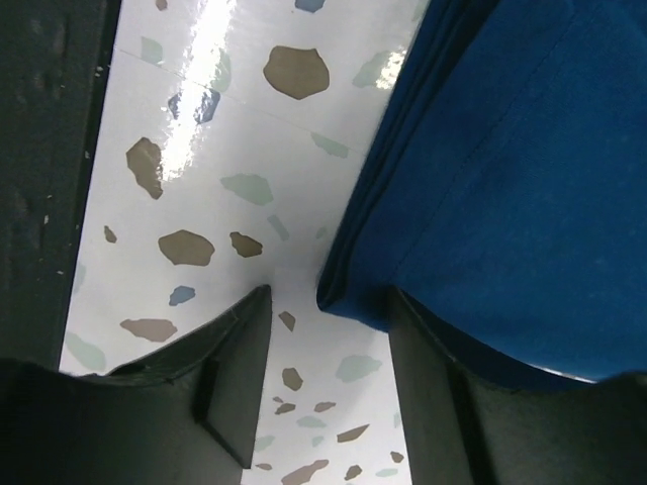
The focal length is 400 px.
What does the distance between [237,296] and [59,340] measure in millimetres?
74

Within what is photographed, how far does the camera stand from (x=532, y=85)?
0.116 metres

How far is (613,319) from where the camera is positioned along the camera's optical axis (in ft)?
0.547

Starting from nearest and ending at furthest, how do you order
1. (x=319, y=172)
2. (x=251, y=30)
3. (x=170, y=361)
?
(x=170, y=361)
(x=251, y=30)
(x=319, y=172)

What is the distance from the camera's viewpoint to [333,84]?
12.0 cm

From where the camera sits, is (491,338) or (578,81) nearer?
(578,81)

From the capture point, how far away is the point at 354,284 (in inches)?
5.77

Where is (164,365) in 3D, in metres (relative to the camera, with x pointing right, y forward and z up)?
(-0.032, 0.077, -0.023)

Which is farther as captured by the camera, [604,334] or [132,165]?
[604,334]

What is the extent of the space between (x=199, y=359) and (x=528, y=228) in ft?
0.397

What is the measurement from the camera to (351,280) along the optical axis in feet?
0.478

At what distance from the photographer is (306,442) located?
0.640 feet

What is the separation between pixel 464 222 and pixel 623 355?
10.6 centimetres

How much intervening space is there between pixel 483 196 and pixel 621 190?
50 mm

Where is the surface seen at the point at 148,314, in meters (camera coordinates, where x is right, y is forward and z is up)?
(-0.071, 0.154, -0.026)

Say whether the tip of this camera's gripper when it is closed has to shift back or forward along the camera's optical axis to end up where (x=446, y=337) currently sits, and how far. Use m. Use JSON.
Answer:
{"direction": "back", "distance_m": 0.055}

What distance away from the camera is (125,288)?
0.486 feet

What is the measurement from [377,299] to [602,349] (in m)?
0.107

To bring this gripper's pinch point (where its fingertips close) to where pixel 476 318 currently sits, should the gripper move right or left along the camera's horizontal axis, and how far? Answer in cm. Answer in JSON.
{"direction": "right", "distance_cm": 6.0}

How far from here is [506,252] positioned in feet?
0.486

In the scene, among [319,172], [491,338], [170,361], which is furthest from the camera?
[491,338]

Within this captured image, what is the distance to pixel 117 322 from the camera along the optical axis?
15.5 cm

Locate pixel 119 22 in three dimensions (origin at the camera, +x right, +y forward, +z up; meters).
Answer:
(-0.059, 0.109, 0.063)

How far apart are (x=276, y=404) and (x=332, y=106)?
13.2 cm

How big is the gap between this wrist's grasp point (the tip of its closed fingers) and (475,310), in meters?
0.061

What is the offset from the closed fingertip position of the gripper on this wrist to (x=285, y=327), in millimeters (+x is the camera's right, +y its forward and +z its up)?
(-17, 12, -14)

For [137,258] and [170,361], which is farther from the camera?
[137,258]
